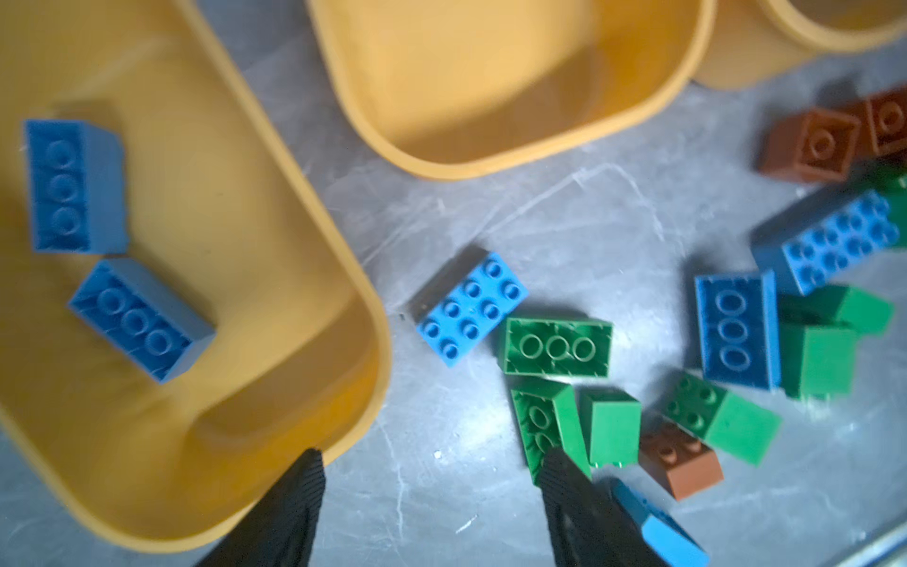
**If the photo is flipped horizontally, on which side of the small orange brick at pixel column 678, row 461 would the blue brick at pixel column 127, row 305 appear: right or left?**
right

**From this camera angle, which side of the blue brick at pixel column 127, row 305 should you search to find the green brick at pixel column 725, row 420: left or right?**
right

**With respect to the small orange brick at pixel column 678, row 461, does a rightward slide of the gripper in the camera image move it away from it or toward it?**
toward it

